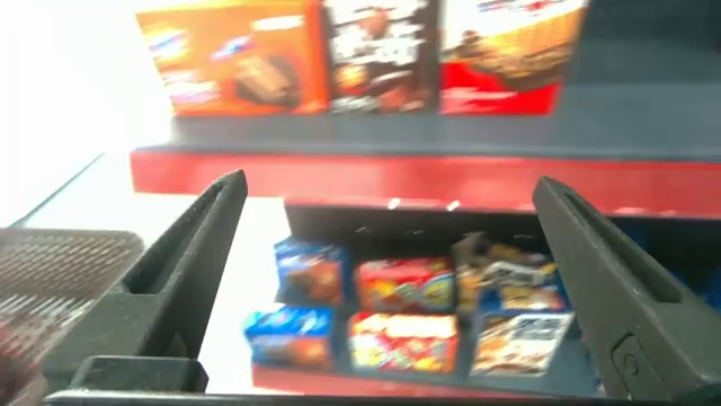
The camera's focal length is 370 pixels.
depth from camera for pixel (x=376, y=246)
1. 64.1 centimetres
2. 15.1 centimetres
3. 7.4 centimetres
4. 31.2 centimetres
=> 1
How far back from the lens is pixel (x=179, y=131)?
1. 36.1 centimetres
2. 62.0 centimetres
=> 1
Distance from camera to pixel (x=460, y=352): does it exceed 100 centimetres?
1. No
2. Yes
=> 1
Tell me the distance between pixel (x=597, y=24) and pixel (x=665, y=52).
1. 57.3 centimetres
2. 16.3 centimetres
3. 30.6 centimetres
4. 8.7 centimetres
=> 4
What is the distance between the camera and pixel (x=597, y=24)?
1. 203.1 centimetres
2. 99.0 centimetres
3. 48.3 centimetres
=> 3
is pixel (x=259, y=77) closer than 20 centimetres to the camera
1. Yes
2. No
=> 2
